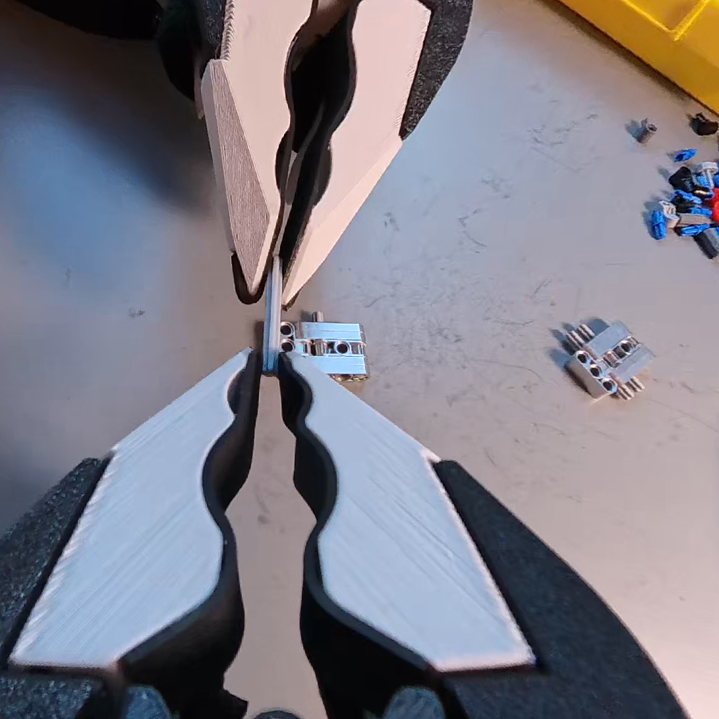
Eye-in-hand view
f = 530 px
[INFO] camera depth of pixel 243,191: 155mm.
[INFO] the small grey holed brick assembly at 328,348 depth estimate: 225mm.
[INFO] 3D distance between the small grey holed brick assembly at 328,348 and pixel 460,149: 156mm.
